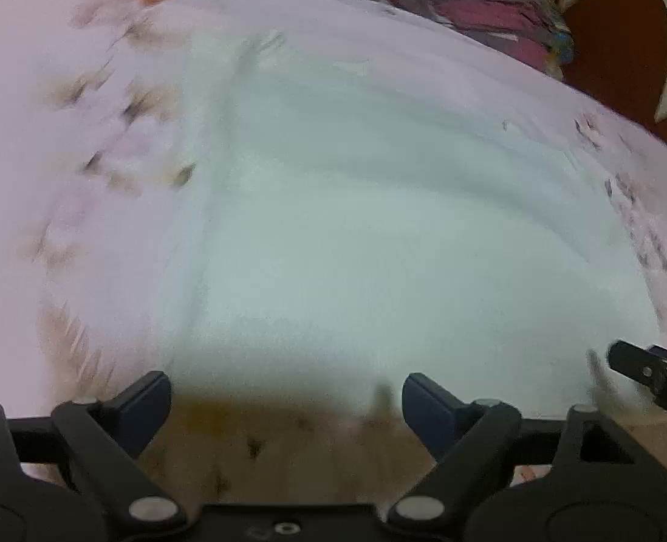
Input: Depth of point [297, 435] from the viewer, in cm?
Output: 16.4cm
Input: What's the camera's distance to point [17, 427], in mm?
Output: 79mm
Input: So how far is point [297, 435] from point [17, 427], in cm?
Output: 10.6cm
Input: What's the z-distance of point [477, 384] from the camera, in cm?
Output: 21.1cm
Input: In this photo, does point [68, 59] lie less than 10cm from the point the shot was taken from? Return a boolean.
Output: False
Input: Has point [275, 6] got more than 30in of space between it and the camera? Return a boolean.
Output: False
